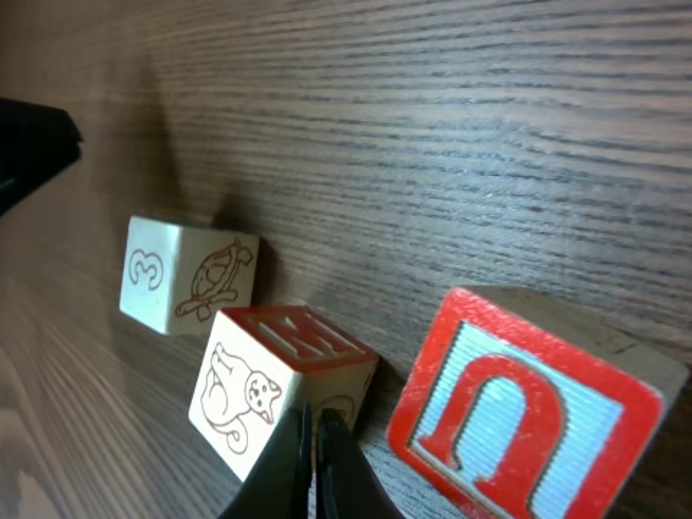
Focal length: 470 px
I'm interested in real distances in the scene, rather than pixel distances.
Give me the direct distance from the spot at pixel x=622, y=68 to the spot at pixel x=278, y=221. Reply in plain English.
Straight line: 3.6 in.
Give me the direct distance from the spot at pixel x=335, y=257 to the spot at pixel x=274, y=313. Reply in plain English.
Straight line: 0.9 in.
Give me the direct distance from the spot at pixel x=475, y=268 to the spot at pixel x=555, y=464. Reply in plain English.
Straight line: 1.7 in.
What depth does the camera see the spot at pixel x=475, y=268 at? Reply in plain English.
Maybe 4.0 in.
camera to the spot at pixel x=274, y=313 longer than camera to the spot at pixel x=278, y=221?
no
Is the spot at pixel x=622, y=68 set back farther from the camera than the spot at pixel x=335, y=257?
no
Tell me which of the spot at pixel x=369, y=300 and the spot at pixel x=555, y=464 is more distant from the lens. Reply in plain English.
The spot at pixel x=369, y=300 is further away.
